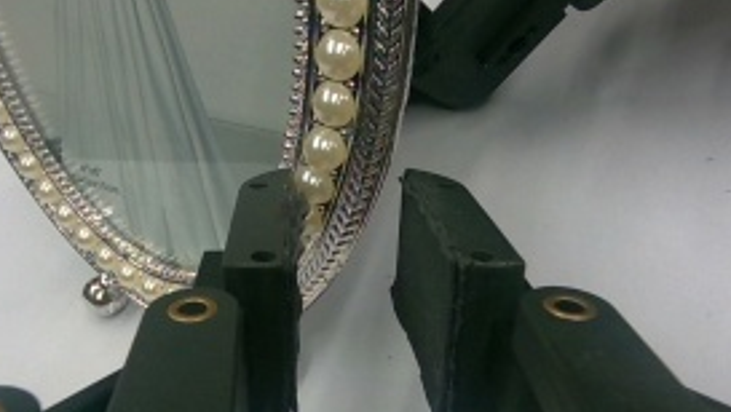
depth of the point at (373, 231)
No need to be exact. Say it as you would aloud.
Seventeen centimetres.
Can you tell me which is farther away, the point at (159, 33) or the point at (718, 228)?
The point at (718, 228).
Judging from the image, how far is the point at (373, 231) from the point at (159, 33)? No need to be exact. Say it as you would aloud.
Eight centimetres.
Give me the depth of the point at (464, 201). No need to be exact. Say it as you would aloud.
Ten centimetres.
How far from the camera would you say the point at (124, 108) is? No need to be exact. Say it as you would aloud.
Fourteen centimetres.
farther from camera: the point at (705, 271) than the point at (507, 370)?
Yes.
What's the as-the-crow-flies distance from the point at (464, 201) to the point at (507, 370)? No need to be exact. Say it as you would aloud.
Three centimetres.
